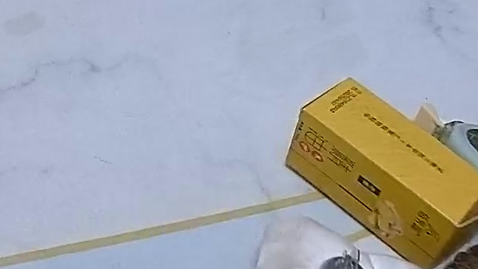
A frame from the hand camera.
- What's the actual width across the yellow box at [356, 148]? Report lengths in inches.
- 1.6 inches.
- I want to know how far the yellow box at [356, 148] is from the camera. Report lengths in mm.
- 205 millimeters.
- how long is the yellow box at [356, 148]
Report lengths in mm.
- 72 millimeters.
